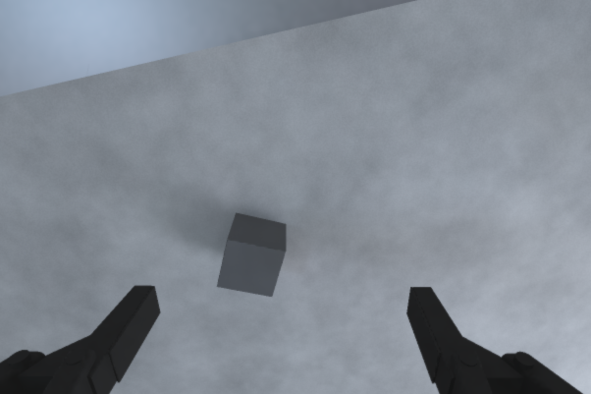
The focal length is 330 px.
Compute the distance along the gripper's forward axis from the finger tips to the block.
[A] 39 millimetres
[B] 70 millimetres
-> B
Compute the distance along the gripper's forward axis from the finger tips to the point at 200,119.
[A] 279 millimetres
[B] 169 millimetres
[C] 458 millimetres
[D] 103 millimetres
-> D
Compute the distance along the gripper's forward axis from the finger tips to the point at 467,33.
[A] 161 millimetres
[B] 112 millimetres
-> B
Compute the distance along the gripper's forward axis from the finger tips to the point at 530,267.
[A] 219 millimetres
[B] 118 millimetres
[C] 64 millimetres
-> B
